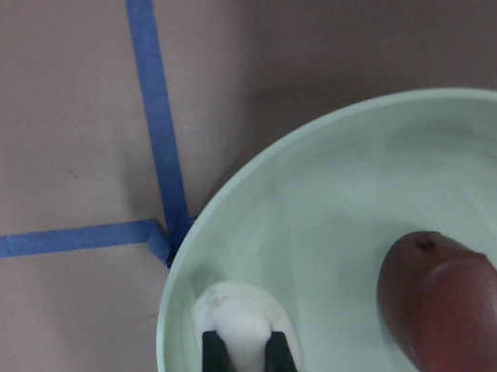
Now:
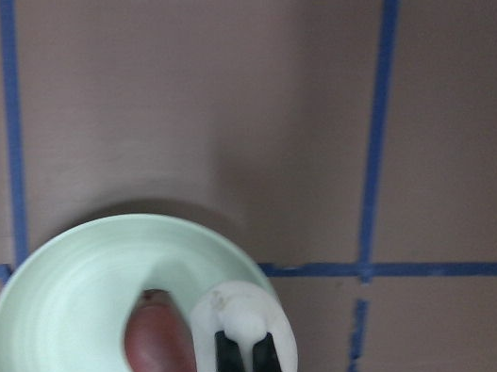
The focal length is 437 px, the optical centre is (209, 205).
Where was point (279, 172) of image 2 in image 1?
out of view
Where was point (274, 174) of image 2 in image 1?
out of view
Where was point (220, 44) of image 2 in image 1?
out of view
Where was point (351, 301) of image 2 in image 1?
out of view
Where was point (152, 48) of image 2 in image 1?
out of view
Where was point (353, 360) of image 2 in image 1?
out of view
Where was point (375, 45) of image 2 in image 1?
out of view
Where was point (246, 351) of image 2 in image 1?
on the gripper
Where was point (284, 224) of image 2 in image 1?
out of view
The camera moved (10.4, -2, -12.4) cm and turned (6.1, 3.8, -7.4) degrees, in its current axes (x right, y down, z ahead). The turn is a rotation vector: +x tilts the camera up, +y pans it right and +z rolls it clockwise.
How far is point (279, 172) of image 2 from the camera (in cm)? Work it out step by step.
Match in image 1: out of view, so can't triangulate
Depth ~ 29.6 cm
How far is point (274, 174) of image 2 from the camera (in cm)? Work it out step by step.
Match in image 1: out of view, so can't triangulate
Depth ~ 29.6 cm
